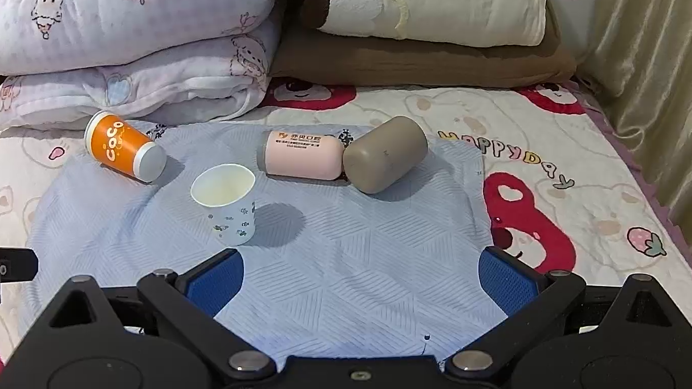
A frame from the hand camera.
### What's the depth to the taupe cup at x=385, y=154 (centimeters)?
The depth is 48.1cm.

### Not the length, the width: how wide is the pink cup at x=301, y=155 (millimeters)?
Probably around 61mm.

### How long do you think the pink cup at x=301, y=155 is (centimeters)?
10.7cm.

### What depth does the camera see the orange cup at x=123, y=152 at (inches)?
It's about 18.8in away.

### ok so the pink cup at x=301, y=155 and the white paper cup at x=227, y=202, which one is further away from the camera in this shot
The pink cup is further away.

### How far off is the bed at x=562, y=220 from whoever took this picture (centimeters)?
It's 52.4cm away.

